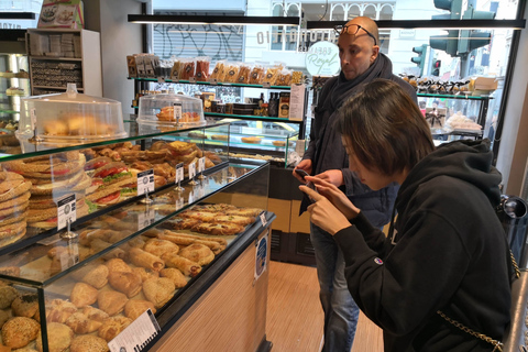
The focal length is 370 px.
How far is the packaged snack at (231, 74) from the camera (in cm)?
387.7
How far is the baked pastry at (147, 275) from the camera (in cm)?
135.9
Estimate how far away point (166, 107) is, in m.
2.00
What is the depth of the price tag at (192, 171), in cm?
178.8
